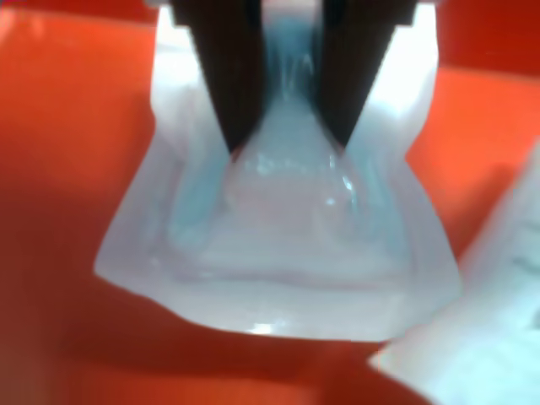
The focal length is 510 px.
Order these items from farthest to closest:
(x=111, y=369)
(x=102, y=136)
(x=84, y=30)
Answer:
(x=84, y=30)
(x=102, y=136)
(x=111, y=369)

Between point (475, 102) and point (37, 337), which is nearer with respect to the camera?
point (37, 337)

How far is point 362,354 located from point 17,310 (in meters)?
0.084

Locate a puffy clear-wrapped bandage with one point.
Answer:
(278, 228)

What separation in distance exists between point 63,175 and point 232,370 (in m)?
0.074

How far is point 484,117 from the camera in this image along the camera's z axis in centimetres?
16.3

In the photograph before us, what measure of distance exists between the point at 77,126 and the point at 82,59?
2.9 cm

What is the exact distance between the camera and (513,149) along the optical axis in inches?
6.14

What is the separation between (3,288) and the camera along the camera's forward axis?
5.13 inches

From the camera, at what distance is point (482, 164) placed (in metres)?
0.153

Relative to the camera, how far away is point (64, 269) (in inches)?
5.23

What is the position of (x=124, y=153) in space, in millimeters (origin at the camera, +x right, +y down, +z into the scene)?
(-43, -13, 152)

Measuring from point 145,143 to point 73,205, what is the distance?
0.090ft

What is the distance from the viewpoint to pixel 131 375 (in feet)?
0.394

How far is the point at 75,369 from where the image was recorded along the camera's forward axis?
0.120 metres

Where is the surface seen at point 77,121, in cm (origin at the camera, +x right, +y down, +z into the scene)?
(-5.9, -2.3, 15.9)

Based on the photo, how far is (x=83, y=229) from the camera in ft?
0.456

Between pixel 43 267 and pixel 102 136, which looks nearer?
pixel 43 267
